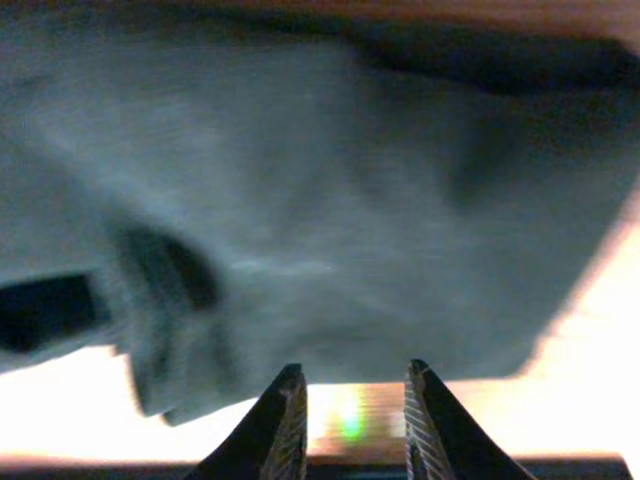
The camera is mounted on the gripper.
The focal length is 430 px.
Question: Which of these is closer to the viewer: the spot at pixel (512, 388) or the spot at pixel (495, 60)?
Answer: The spot at pixel (495, 60).

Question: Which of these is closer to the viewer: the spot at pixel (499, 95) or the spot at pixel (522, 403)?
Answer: The spot at pixel (499, 95).

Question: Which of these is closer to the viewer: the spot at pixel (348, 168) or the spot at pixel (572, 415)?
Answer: The spot at pixel (348, 168).

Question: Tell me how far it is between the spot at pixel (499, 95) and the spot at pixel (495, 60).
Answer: 0.014 m.

